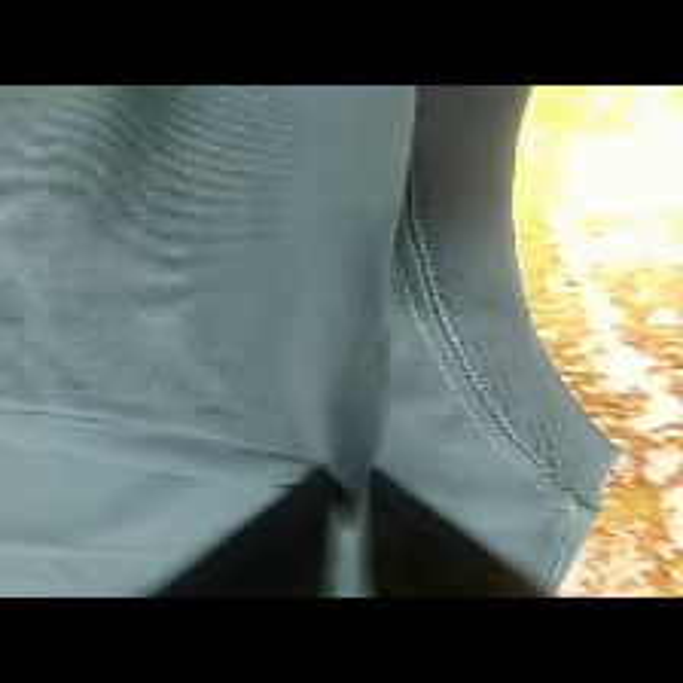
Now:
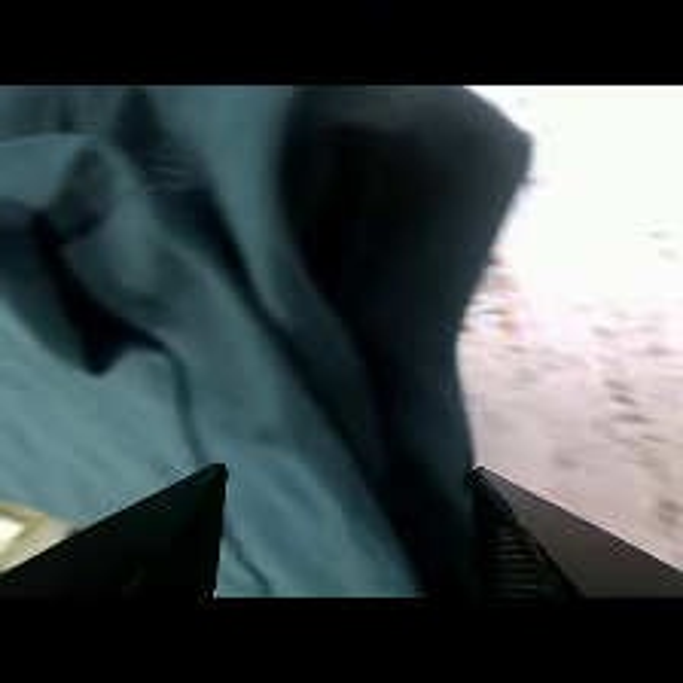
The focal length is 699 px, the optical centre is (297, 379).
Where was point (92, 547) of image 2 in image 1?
on the gripper
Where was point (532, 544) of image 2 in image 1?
on the gripper
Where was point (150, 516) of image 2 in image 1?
on the gripper
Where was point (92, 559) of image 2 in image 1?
on the gripper
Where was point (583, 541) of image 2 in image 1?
on the gripper
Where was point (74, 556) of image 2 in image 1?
on the gripper
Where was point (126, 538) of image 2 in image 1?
on the gripper
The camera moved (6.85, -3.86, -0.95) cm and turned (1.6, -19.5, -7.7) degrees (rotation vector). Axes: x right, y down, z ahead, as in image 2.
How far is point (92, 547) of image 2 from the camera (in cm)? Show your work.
In image 1: it moves with the camera, so can't triangulate
Depth ~ 11.7 cm
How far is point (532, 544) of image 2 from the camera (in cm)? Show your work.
In image 1: it moves with the camera, so can't triangulate
Depth ~ 13.1 cm
